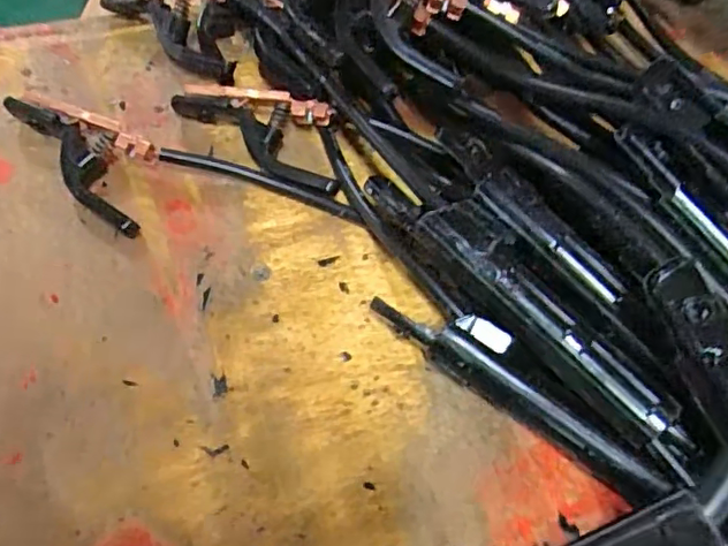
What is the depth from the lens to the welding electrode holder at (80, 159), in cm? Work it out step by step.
Edges: (25, 97), (134, 238)
Physical size parallel to the image plane ≈ 10.9 cm
Size in pixels = sqrt((134 - 25)^2 + (238 - 97)^2) = 178 px
Focal length ≈ 640 px
Depth = focal length * physical size / size in pixels = 640 * 10.9 / 178 = 39.2 cm
